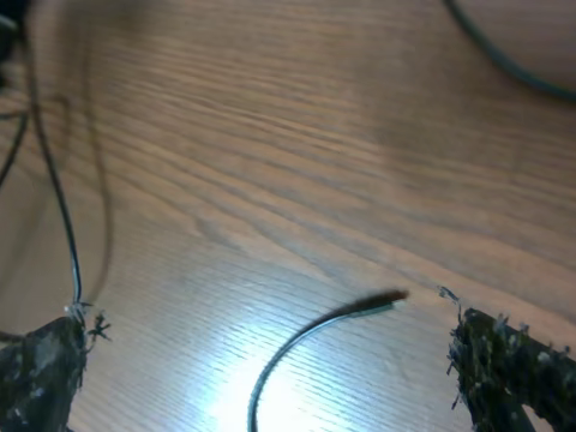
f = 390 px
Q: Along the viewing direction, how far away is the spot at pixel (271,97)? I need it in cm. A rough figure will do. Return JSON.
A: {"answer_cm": 26}
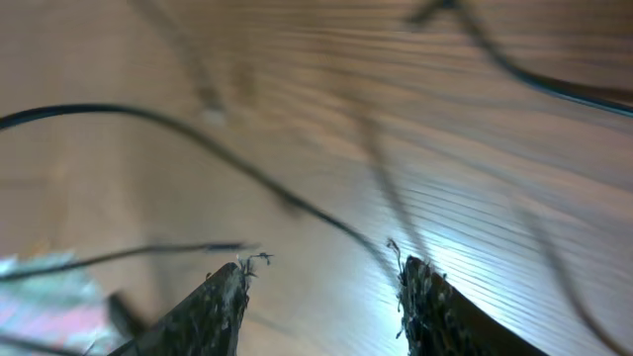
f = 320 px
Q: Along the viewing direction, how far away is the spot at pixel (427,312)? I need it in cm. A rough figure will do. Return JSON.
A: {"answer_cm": 8}
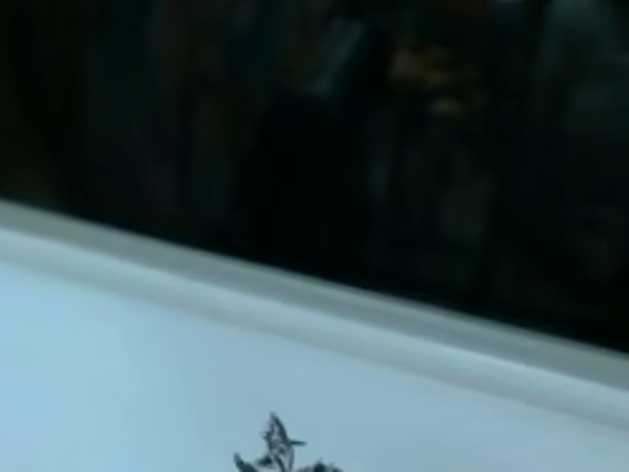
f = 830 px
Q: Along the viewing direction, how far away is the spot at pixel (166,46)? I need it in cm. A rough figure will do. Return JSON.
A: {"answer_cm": 58}
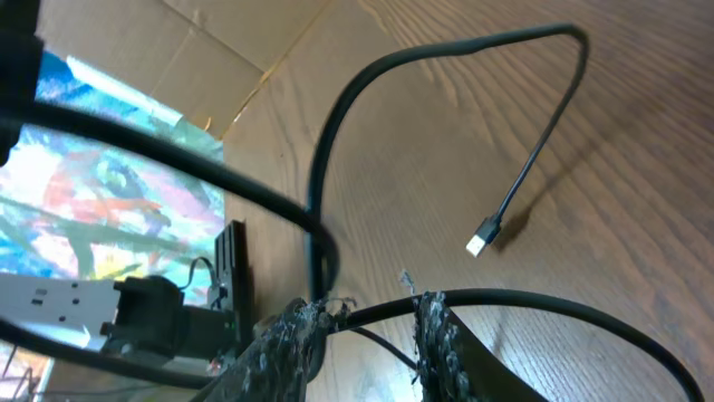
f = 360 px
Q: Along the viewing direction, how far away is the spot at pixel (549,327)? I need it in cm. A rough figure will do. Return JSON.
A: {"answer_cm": 24}
